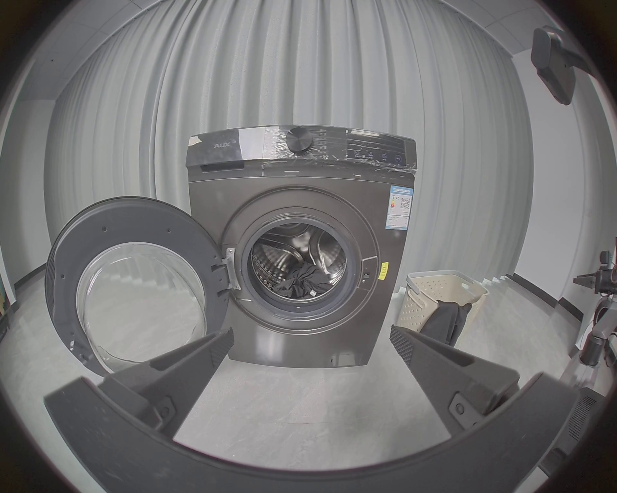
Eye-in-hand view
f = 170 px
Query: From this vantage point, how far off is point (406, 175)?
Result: 35.8 centimetres.
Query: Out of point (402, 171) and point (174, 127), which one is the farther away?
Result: Point (174, 127).
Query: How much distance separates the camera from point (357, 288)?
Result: 47.5 centimetres.
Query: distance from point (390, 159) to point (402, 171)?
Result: 4.2 centimetres.
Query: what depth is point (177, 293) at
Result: 30.7 centimetres.
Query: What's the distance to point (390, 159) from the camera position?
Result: 34.2 centimetres.
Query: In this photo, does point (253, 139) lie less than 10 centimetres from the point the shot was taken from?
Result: No.
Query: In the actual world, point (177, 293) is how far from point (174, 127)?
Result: 105.2 centimetres.
